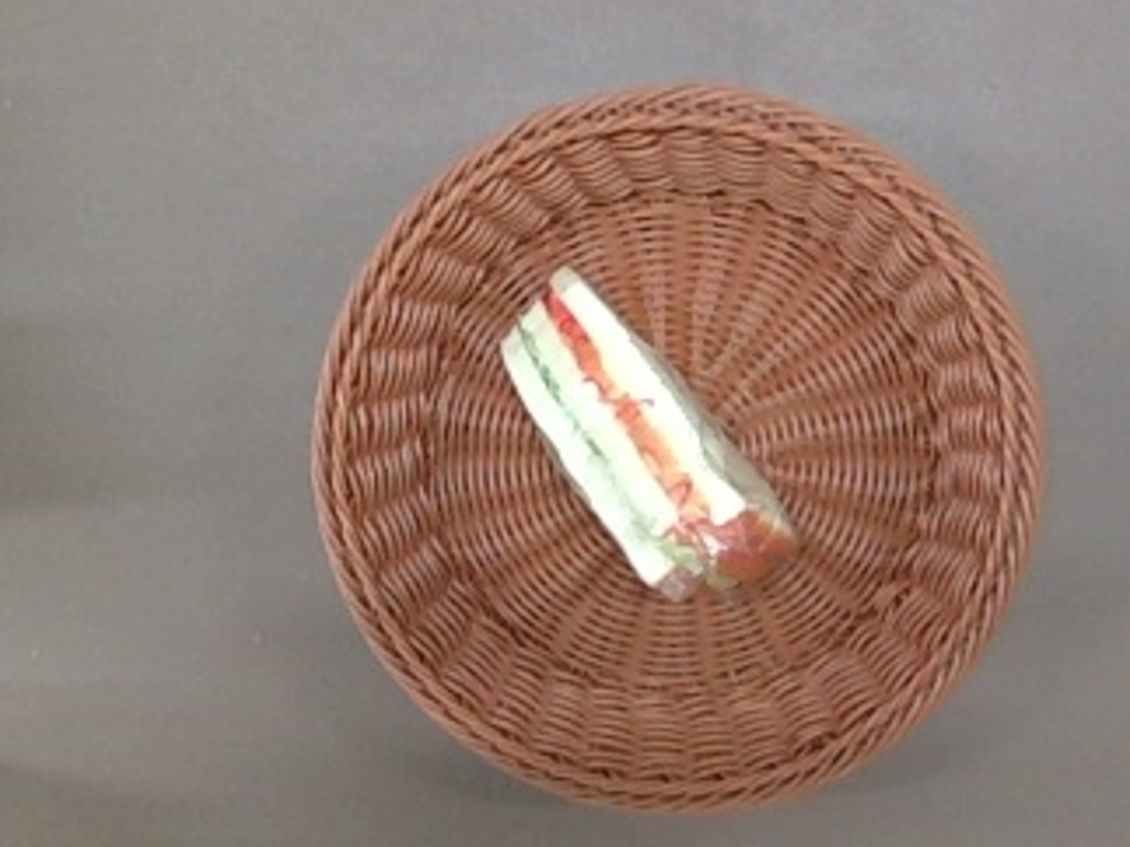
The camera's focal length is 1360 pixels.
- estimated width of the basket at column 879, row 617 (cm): 29
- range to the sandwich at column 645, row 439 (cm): 50
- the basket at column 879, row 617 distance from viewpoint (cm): 59
